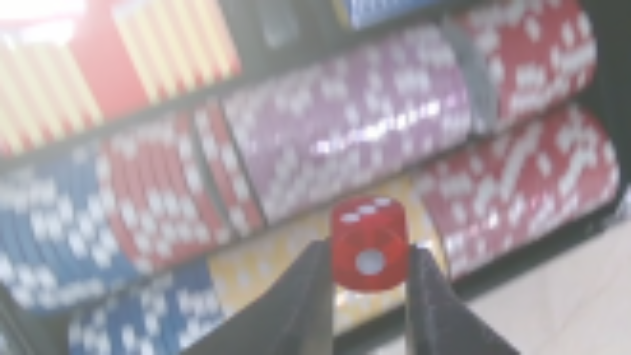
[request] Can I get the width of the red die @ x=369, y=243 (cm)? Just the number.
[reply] 1.8
